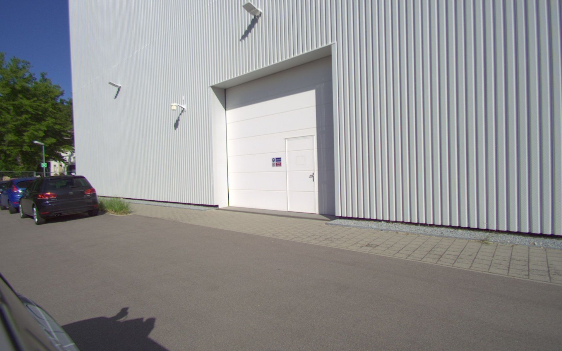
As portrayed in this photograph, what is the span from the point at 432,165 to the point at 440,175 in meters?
0.23

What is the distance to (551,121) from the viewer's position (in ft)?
15.5

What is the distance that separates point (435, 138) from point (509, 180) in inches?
55.5

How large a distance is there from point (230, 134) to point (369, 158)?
580cm

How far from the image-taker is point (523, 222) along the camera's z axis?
4996 millimetres

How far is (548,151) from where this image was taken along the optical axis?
187 inches

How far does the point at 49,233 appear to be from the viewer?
769cm

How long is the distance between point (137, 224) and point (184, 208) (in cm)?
287

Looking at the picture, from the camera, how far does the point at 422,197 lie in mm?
6009

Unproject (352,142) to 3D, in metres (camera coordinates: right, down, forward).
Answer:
(1.82, -0.75, 6.99)

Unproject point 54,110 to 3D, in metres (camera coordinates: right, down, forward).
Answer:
(-26.12, -7.28, 34.26)

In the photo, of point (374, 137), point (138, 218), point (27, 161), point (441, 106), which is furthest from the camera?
point (27, 161)

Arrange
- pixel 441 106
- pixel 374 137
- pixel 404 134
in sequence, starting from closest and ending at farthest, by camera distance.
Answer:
pixel 441 106, pixel 404 134, pixel 374 137

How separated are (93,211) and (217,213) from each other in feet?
14.4

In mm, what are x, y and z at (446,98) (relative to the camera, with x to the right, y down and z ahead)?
(3318, -1445, 5705)

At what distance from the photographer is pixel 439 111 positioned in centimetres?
579

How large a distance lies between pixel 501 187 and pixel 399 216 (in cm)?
188

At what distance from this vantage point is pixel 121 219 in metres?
9.33

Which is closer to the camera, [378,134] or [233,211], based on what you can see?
[378,134]

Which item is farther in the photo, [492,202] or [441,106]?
[441,106]

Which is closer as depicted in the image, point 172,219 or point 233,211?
point 172,219

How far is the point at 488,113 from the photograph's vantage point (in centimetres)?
530

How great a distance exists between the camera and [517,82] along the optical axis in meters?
5.01
